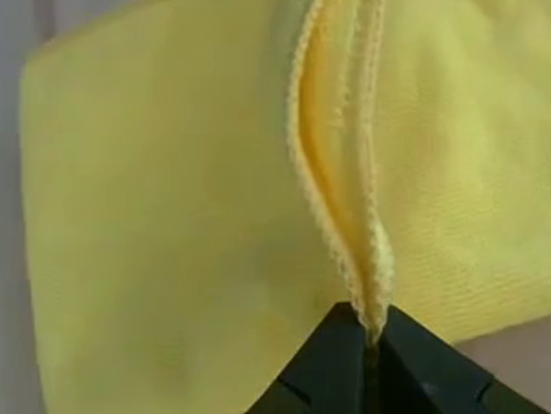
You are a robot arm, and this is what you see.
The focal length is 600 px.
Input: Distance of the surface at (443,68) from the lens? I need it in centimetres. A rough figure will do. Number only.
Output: 20
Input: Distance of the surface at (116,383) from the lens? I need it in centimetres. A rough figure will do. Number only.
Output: 20
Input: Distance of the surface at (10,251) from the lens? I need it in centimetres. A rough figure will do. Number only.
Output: 24
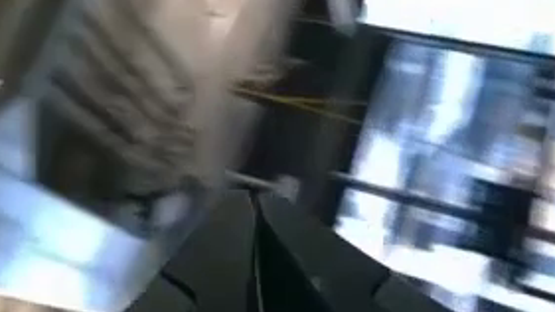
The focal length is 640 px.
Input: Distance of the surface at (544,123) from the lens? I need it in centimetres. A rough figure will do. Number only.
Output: 426
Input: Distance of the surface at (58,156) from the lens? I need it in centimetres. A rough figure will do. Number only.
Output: 319
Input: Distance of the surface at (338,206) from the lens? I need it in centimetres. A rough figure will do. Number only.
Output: 461
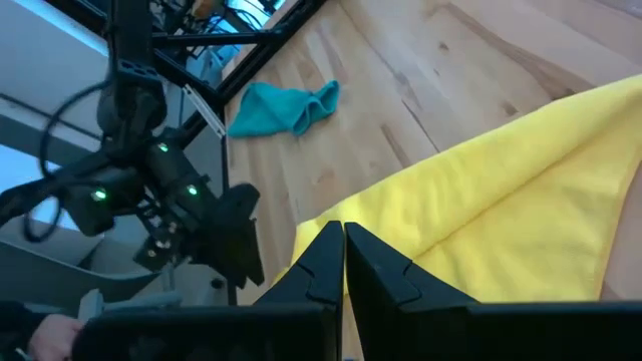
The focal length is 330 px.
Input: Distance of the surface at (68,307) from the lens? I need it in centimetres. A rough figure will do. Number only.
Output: 128
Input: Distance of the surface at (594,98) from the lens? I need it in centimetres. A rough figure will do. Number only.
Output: 27
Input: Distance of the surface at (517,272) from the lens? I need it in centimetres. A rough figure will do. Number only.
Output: 28
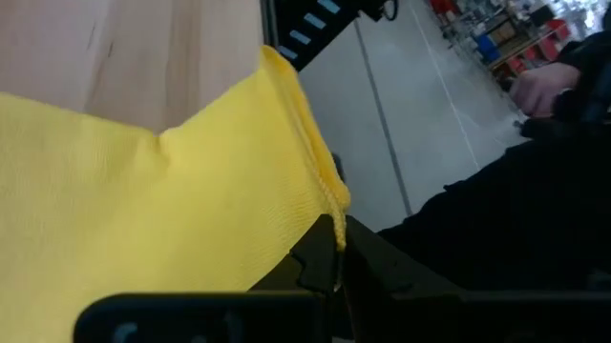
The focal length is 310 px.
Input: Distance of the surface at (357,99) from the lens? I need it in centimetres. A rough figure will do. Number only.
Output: 212
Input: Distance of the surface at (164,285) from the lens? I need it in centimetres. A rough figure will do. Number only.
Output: 17
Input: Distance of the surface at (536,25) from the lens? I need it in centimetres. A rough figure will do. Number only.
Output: 400
